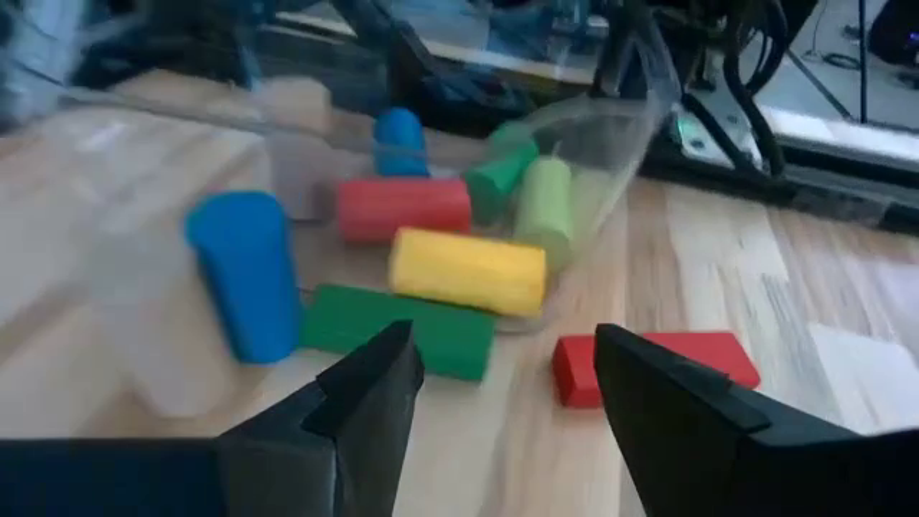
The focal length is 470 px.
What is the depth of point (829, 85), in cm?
219.9
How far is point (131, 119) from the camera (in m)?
0.303
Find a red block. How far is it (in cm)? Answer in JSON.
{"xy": [572, 358], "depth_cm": 17.8}
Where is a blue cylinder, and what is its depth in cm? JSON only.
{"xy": [237, 221], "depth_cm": 14.6}
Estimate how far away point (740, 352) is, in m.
0.188
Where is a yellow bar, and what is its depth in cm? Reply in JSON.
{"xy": [461, 270], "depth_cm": 18.9}
